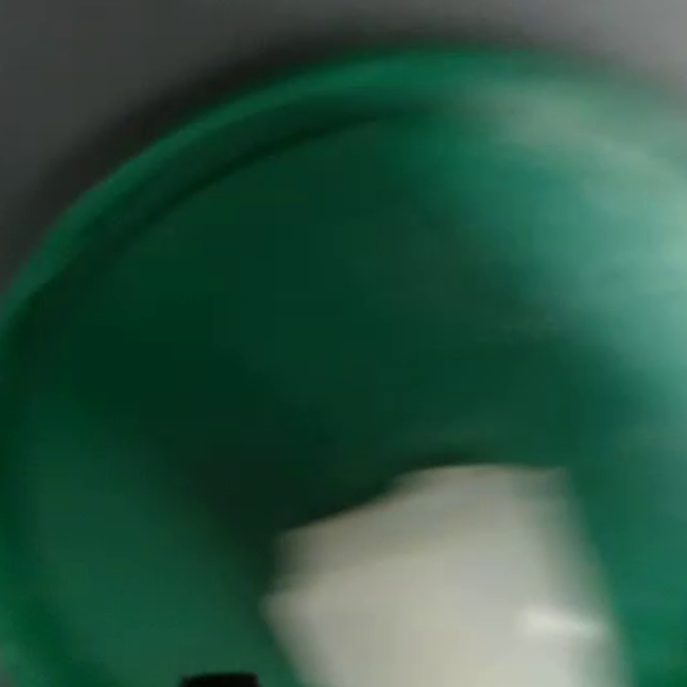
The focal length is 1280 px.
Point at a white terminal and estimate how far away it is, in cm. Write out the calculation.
Location: (449, 607)
Opposite edges: (303, 675), (590, 573)
Apparent size = √((590 - 303)² + (675 - 573)²) = 305 px
True size ≈ 3.3 cm
Depth = focal length × true size / apparent size = 1280 × 3.3 / 305 = 13.8 cm
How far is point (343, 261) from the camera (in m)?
0.122
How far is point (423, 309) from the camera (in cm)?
12.5
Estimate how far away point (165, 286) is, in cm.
12.1
